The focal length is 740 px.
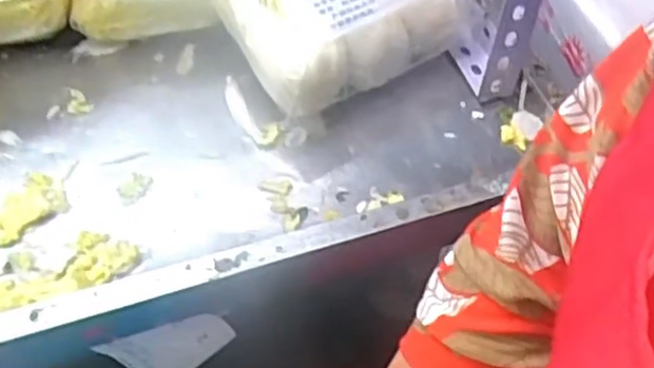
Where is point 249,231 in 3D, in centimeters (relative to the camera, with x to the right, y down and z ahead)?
(-5.4, 3.4, 53.5)

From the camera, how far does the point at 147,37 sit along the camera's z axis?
0.655 metres

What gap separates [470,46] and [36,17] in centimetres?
36.0

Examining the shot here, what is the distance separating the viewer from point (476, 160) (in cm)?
57.0

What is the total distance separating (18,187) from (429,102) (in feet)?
1.047

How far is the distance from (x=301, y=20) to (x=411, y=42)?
95 mm

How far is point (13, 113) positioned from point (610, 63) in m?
0.489

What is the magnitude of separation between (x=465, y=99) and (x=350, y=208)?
0.500 ft

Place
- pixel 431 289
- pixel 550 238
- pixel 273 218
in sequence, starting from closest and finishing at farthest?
pixel 550 238, pixel 431 289, pixel 273 218

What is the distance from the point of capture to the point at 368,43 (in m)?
0.577

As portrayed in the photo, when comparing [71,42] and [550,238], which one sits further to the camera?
[71,42]

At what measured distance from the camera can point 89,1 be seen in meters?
0.630

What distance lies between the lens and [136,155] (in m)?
0.587

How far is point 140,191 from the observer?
56.6 cm

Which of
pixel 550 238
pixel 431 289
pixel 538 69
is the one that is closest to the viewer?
pixel 550 238

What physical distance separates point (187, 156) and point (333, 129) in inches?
4.50

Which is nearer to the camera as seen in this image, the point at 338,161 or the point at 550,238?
the point at 550,238

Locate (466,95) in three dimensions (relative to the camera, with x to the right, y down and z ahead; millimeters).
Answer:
(120, -76, 630)

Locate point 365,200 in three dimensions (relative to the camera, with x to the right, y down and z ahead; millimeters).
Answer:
(29, 12, 542)

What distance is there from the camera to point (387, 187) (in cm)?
55.5

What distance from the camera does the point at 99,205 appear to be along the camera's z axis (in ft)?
1.819

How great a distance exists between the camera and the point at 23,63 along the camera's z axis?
0.656 meters

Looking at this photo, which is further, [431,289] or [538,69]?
[538,69]
